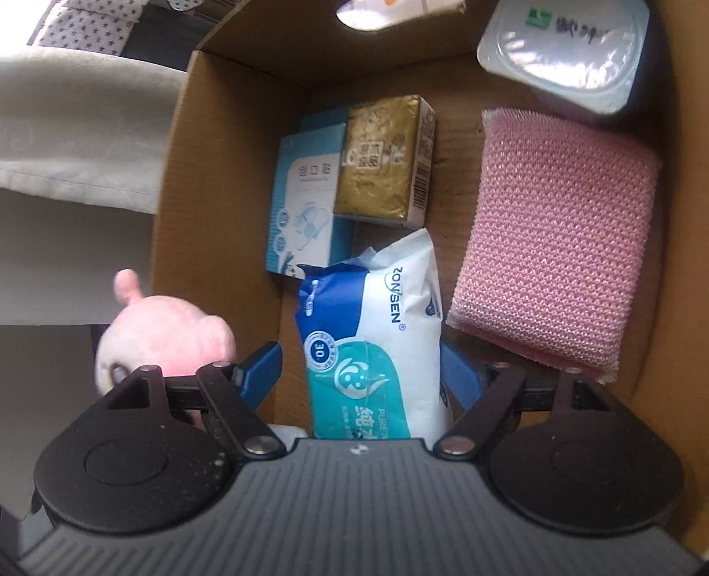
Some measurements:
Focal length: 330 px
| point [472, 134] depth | 18.4 cm. |
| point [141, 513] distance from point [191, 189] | 20.7 cm. |
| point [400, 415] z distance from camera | 13.2 cm. |
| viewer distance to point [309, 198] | 21.8 cm. |
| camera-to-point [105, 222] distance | 48.0 cm. |
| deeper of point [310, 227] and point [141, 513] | Point [310, 227]. |
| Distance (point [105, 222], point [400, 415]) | 61.8 cm. |
